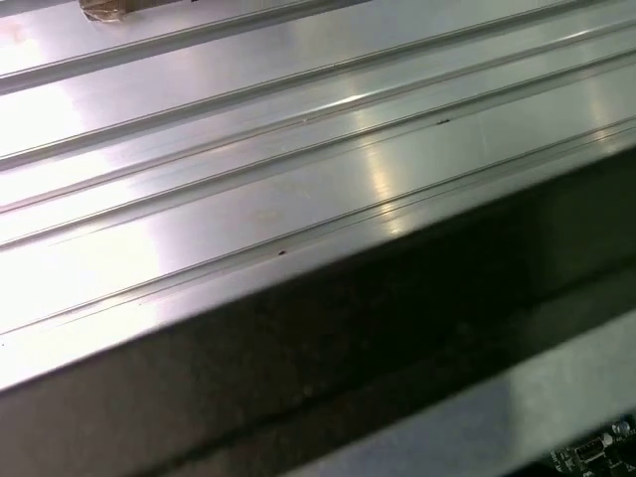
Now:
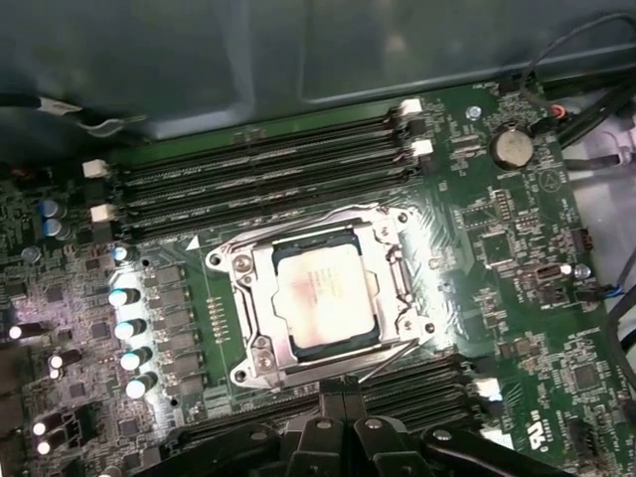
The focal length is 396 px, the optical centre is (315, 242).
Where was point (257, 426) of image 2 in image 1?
on the gripper
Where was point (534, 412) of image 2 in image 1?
out of view
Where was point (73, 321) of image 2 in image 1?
out of view
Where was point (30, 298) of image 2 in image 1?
out of view
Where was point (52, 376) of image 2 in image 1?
out of view
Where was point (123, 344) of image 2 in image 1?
out of view
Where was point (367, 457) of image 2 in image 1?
on the gripper
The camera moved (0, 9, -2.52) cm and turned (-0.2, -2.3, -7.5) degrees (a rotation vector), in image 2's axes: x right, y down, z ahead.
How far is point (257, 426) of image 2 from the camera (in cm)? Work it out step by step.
Same point in image 1: it moves with the camera, so can't triangulate
Depth by eye ≈ 10.6 cm
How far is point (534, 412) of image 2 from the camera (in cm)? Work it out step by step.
Same point in image 1: out of view, so can't triangulate
Depth by eye ≈ 19.6 cm
